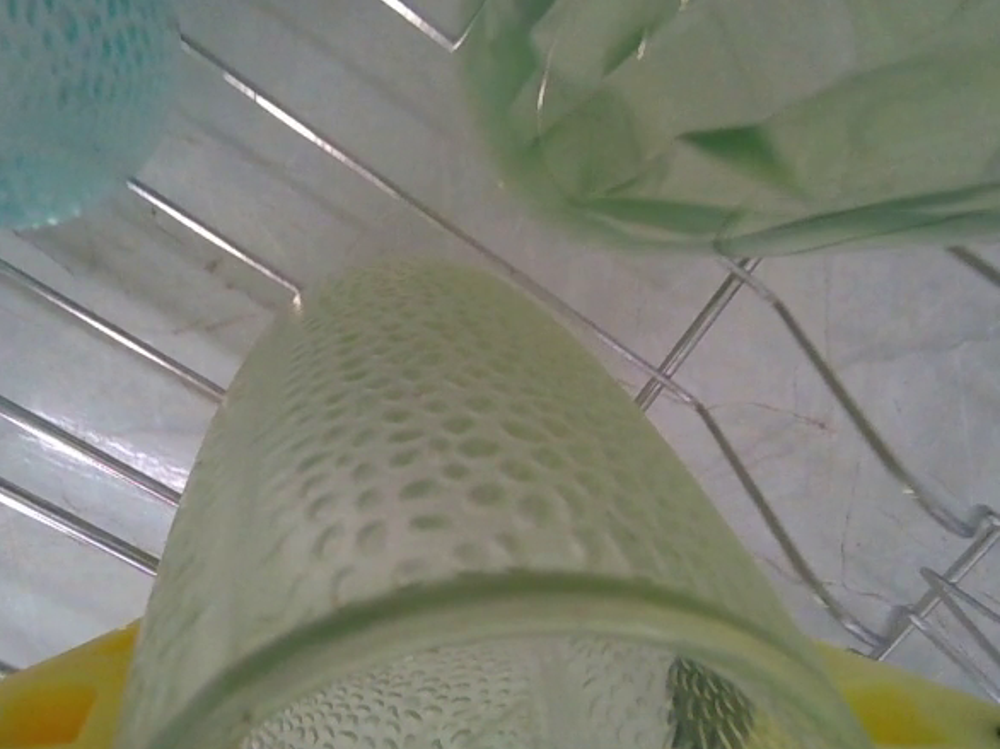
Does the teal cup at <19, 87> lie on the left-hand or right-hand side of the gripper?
For the teal cup at <19, 87>, it's left.
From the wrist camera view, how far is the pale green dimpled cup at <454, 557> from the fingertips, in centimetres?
Around 4.3 cm to the pale green dimpled cup at <454, 557>.
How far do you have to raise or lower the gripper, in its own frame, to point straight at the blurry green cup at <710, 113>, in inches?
The up/down offset of the blurry green cup at <710, 113> from the tool axis, in the gripper's frame, is 2.5 in up.
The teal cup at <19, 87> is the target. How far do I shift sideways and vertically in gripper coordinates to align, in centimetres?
In the tool frame, pointing the fingers straight at the teal cup at <19, 87> calls for a shift of 6.8 cm left and 7.1 cm up.
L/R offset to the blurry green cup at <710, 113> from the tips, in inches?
Roughly 2.6 in right for the blurry green cup at <710, 113>.
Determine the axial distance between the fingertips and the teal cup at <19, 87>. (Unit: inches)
It's 1.8 in.
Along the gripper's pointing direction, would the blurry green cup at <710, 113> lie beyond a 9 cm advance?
yes
